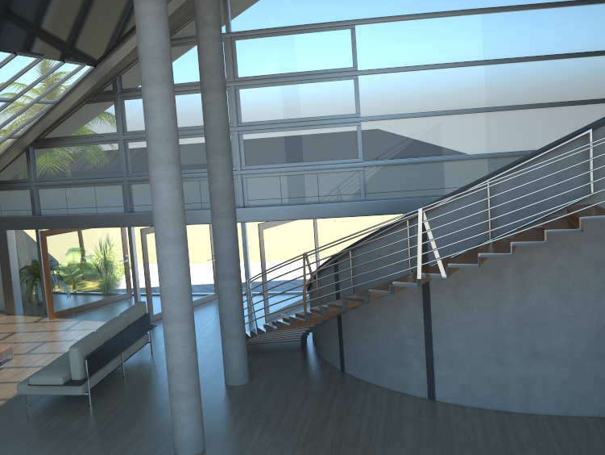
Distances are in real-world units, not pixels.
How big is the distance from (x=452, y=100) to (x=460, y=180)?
61.1 inches

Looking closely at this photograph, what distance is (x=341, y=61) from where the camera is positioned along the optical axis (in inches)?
547

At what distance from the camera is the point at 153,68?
7.93m

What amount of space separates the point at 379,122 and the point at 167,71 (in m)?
6.73

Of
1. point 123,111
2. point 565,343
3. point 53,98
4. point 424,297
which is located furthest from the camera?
point 123,111

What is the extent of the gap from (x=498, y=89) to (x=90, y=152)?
8.48 m

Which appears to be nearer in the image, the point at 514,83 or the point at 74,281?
the point at 514,83

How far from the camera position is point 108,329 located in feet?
36.3

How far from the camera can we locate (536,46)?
13783 mm

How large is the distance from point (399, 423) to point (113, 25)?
784 centimetres

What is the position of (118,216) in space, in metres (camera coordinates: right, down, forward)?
(-3.87, -0.23, 14.85)

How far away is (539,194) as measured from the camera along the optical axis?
881 cm

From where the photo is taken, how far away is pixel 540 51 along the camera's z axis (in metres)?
13.8

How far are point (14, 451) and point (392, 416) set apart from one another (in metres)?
4.84

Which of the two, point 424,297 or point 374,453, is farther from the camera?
point 424,297

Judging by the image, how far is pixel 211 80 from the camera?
33.5 feet

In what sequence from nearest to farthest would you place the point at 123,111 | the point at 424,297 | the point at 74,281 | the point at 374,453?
1. the point at 374,453
2. the point at 424,297
3. the point at 123,111
4. the point at 74,281

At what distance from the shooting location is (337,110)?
552 inches

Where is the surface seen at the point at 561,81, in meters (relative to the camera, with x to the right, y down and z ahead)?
(4.92, -2.78, 13.87)

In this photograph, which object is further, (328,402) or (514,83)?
(514,83)

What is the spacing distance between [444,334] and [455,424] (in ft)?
3.82

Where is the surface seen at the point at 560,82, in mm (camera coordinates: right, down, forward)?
(4909, -2765, 13877)

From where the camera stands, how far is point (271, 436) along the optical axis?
8.99 metres
